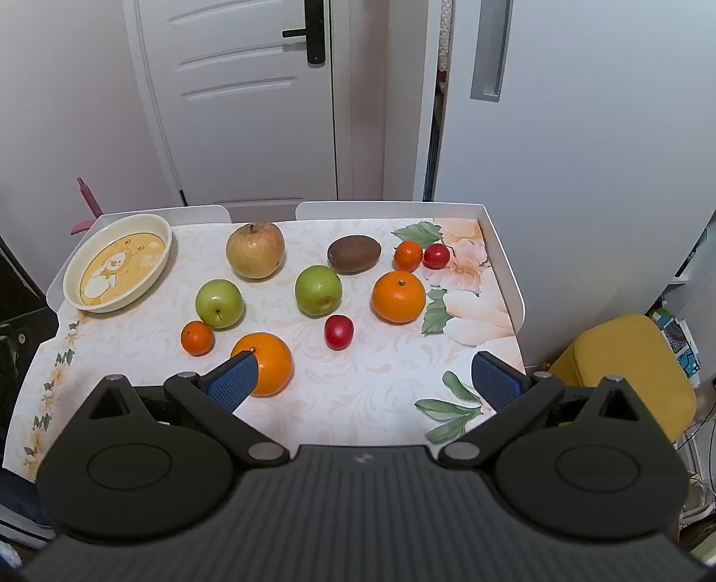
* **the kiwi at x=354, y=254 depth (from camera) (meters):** 0.400
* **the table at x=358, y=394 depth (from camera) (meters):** 0.308
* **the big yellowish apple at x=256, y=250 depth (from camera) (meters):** 0.372
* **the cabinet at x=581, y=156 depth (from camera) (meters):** 0.468
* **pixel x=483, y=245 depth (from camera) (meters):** 0.449
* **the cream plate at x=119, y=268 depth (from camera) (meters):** 0.416
